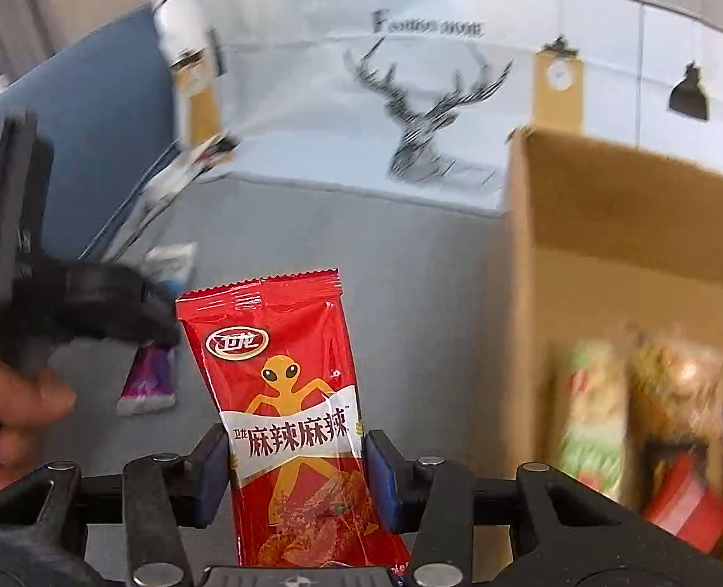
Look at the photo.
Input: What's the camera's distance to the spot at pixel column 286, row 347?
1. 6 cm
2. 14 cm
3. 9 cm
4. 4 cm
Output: 2
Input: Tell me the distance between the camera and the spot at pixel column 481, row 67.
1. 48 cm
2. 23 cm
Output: 1
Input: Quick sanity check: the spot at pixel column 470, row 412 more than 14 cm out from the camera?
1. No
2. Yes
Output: 2
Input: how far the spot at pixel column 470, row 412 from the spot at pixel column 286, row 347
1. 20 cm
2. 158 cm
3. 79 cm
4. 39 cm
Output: 1
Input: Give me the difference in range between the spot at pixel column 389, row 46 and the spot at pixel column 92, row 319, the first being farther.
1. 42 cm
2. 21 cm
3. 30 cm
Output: 3
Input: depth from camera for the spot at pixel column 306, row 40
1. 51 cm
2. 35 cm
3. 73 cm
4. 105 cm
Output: 1
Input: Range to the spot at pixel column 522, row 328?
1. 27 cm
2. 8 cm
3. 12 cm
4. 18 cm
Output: 4
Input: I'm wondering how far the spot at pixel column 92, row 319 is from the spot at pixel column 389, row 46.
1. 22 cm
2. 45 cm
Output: 2
